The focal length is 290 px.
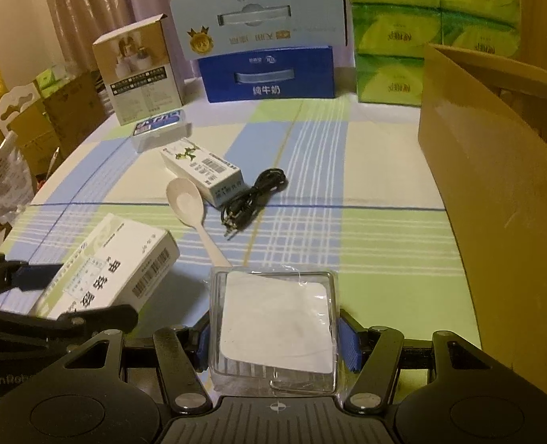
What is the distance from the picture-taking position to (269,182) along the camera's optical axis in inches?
11.78

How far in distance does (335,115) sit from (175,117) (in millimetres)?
236

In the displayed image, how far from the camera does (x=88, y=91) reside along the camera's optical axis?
1093 millimetres

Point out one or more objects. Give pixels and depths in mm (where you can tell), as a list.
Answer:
- cable (254,203)
- clear plastic case (274,322)
- small carton (202,169): 304 mm
- spoon (190,207): 305 mm
- cardboard box (510,207): 131 mm

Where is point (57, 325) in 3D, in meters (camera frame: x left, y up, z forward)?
(0.102, -0.046, 0.107)

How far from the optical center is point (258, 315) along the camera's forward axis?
4.87 inches

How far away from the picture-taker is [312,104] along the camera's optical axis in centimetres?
44.7

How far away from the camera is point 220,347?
4.46 inches

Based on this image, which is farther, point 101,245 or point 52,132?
point 52,132

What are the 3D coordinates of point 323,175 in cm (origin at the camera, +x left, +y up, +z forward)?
(-5.2, 5.0, 31.3)

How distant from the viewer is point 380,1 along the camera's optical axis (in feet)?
1.04

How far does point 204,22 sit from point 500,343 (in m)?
0.54

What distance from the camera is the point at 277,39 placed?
1.338 feet

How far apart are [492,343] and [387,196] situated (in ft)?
0.56

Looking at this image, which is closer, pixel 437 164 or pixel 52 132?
pixel 437 164

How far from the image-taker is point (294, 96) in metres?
0.47

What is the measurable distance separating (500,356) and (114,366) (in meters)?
0.19

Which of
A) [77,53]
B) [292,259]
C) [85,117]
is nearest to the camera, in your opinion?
[292,259]
